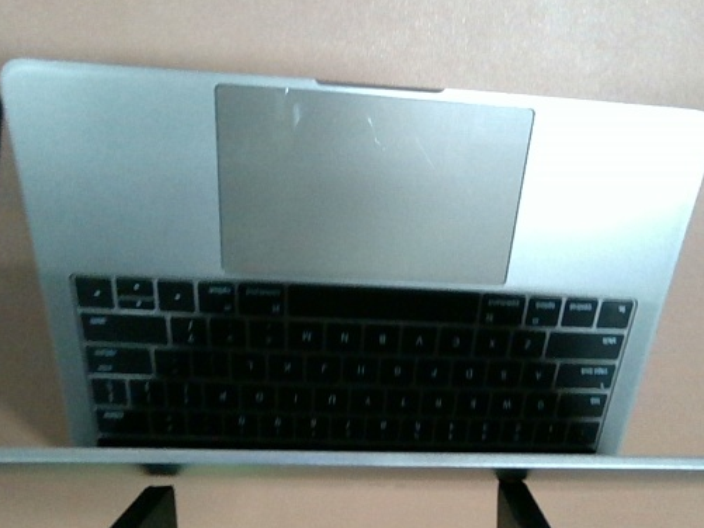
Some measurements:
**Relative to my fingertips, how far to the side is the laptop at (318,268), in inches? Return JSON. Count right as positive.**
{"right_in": -0.6}

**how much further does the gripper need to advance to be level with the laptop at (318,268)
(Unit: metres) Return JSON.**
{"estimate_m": 0.098}

